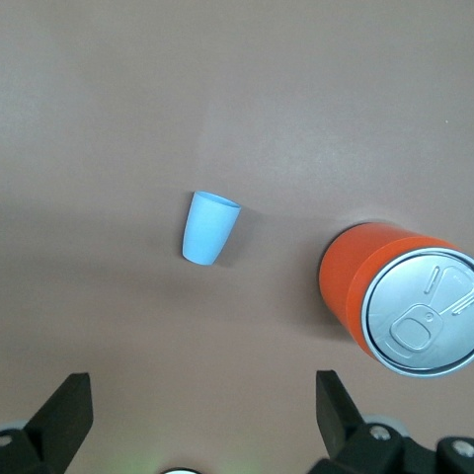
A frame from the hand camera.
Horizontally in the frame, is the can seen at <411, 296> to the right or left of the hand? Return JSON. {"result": "right"}
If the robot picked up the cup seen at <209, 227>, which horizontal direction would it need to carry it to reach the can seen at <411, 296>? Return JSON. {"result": "right"}
